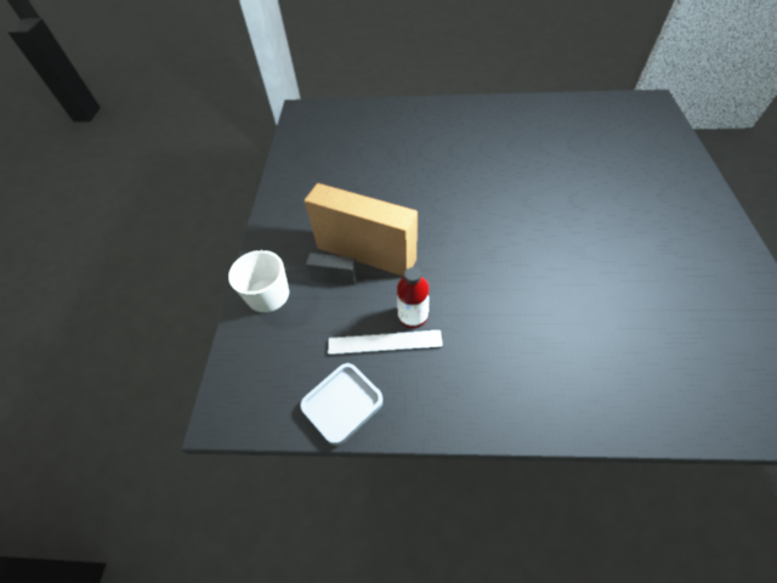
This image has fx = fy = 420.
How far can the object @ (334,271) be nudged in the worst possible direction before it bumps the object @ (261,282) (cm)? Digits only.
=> 4.8
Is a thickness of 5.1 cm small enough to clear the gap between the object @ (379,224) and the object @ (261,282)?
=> Yes.
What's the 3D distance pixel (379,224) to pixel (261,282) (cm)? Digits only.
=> 31.3
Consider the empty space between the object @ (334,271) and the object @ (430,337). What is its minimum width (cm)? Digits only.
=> 13.4
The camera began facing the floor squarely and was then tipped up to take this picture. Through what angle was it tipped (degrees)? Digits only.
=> 35
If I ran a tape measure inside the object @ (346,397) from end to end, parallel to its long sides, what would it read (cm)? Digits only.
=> 11.4
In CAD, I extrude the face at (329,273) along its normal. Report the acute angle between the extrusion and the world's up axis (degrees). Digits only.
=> 90
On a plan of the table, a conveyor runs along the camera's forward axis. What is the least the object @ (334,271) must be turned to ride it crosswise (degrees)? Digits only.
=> 10
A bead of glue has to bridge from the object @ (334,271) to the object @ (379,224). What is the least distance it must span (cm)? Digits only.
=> 3.1
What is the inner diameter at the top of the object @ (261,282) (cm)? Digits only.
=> 10.3
